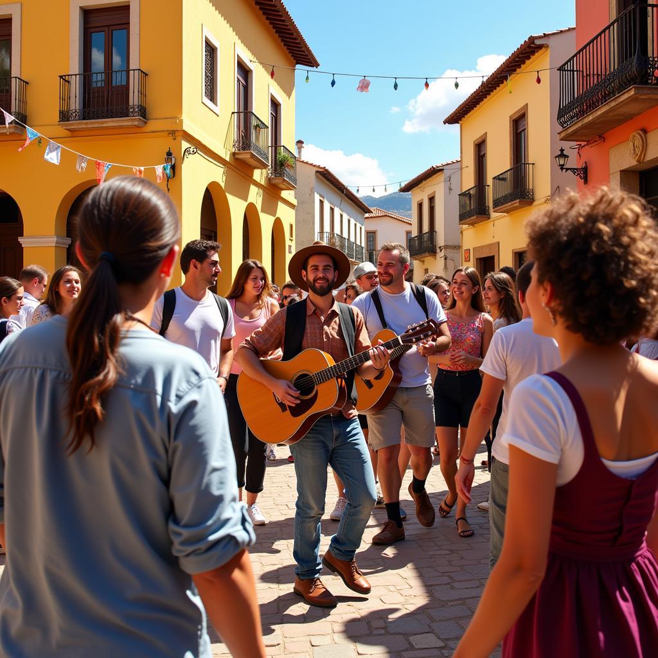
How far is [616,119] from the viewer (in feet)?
37.6

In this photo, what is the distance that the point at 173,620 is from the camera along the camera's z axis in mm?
1451

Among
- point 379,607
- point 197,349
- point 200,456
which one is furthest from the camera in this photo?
point 197,349

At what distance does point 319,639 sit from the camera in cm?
352

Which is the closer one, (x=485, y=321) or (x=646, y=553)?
(x=646, y=553)

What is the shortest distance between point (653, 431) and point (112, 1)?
15169 mm

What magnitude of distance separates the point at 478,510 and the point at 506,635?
4381mm

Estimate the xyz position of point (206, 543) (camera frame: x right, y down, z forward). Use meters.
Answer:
(-0.26, 0.46, 1.41)

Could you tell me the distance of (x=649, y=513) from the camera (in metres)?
1.68

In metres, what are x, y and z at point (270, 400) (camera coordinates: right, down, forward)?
(-0.38, 0.46, 4.27)

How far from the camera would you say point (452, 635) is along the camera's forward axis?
3547 millimetres

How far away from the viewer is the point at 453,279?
6051mm

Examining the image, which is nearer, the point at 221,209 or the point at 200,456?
the point at 200,456

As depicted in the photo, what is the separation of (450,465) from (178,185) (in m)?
10.2

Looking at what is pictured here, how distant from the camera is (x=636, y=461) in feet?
5.26

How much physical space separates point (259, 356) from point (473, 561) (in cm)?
211

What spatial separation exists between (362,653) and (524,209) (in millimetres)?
17716

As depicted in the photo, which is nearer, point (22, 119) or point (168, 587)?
point (168, 587)

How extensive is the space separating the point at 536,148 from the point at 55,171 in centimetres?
1282

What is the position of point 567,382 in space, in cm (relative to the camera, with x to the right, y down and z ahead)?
(57, 13, 157)

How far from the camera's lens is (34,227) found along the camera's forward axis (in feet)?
47.6

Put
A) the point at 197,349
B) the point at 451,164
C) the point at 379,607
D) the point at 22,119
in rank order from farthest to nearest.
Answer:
the point at 451,164 > the point at 22,119 > the point at 197,349 > the point at 379,607

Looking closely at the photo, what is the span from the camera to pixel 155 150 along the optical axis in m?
14.0
